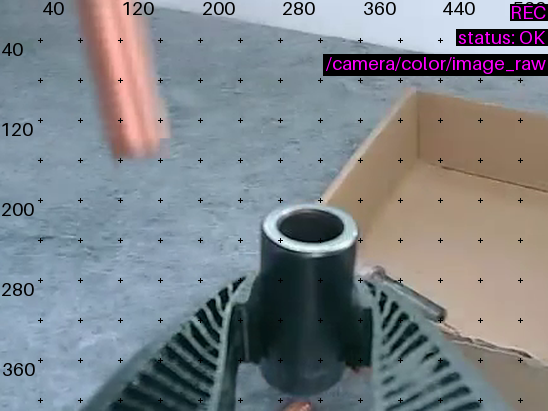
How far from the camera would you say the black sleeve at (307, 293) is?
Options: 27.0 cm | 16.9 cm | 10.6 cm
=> 10.6 cm
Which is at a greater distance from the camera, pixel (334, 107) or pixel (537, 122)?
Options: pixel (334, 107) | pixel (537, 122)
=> pixel (334, 107)
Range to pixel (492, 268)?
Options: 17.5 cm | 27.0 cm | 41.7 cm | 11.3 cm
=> 27.0 cm
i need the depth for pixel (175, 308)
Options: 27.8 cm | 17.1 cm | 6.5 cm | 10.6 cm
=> 27.8 cm
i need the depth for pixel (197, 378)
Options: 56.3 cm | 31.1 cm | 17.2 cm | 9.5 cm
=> 9.5 cm
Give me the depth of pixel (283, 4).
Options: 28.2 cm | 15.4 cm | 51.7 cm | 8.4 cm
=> 51.7 cm
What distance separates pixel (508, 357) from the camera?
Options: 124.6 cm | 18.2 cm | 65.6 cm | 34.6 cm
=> 18.2 cm
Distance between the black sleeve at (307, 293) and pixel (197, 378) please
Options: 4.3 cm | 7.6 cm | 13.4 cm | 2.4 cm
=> 2.4 cm
